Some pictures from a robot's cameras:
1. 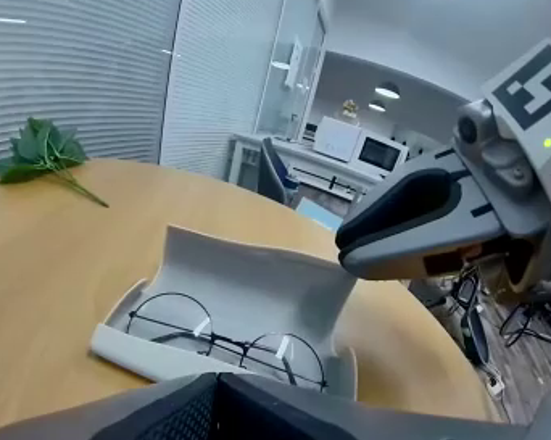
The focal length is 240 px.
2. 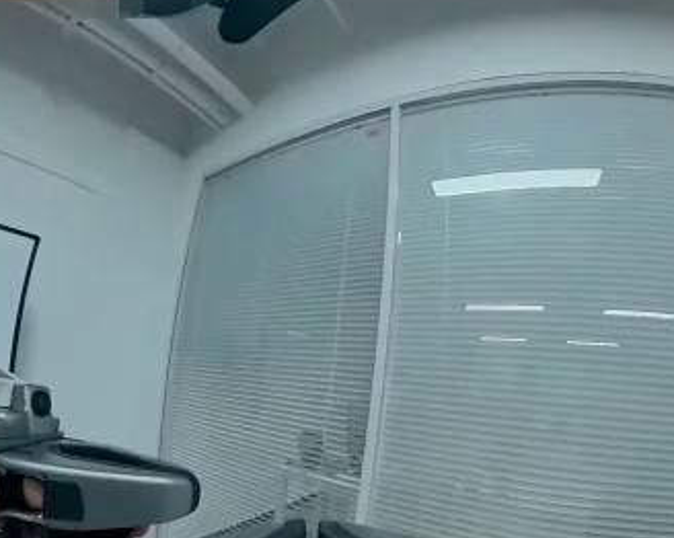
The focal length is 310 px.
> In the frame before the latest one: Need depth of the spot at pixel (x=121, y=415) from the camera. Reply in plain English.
4.7 cm or so.
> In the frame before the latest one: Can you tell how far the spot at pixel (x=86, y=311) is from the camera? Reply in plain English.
I'd say 12.9 cm.
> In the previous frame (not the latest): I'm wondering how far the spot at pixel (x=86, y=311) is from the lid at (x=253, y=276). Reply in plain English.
13.3 cm or so.
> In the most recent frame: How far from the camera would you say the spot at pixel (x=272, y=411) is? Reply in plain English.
Approximately 101.9 cm.
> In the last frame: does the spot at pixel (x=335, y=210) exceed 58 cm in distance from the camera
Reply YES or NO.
YES.
